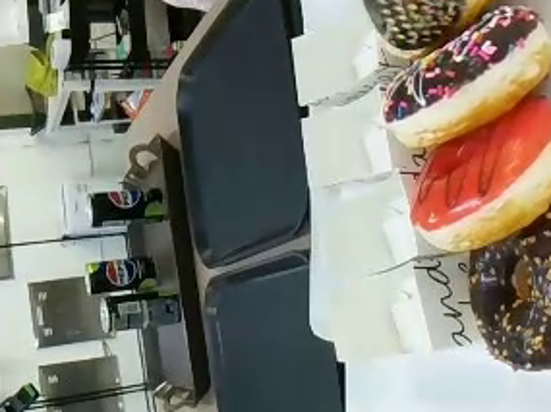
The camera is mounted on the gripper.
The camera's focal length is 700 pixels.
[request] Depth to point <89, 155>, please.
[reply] 126.8 inches
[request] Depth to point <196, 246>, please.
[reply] 33.9 inches
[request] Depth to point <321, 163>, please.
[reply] 20.5 inches
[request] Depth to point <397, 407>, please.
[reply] 19.1 inches
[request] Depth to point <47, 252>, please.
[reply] 122.3 inches
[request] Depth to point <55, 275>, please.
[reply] 122.3 inches
